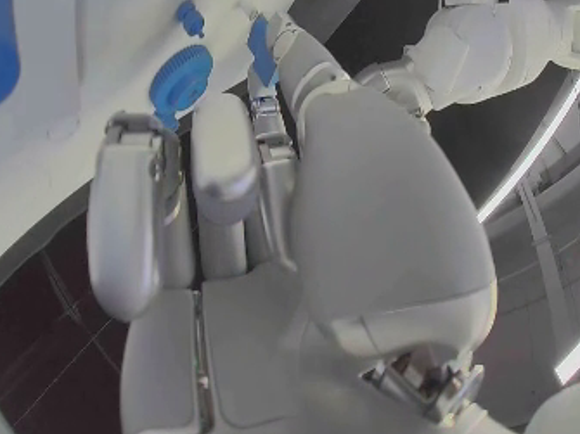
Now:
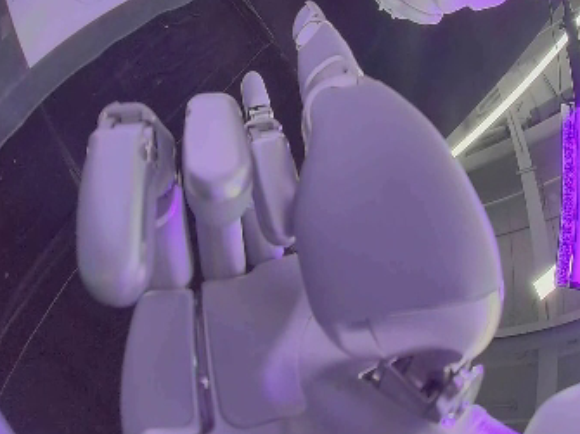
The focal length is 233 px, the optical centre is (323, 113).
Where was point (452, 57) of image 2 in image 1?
[466, 149]
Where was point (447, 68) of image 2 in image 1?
[460, 160]
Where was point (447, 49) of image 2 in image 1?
[460, 141]
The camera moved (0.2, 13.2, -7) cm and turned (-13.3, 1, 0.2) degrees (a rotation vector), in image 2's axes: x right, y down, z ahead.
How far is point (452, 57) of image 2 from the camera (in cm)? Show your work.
Same point in image 1: (466, 149)
Lens distortion: too large to triangulate
Depth ≈ 106.6 cm
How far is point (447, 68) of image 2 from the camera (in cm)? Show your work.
Same point in image 1: (460, 160)
Lens distortion: too large to triangulate
Depth ≈ 108.6 cm
